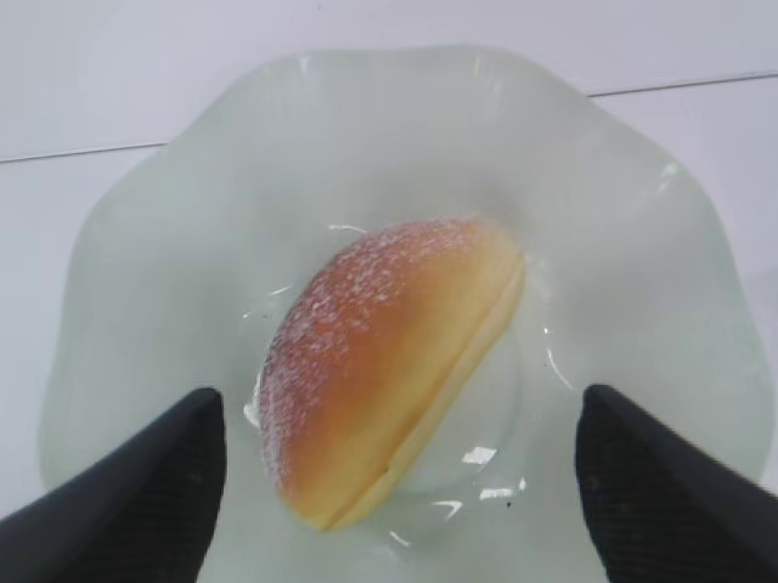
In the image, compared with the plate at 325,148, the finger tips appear lower.
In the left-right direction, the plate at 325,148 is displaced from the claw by 1 inch left.
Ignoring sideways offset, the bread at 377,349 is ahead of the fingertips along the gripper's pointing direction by 2 inches.
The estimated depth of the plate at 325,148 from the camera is 8 inches.
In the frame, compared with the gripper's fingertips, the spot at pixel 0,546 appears lower.
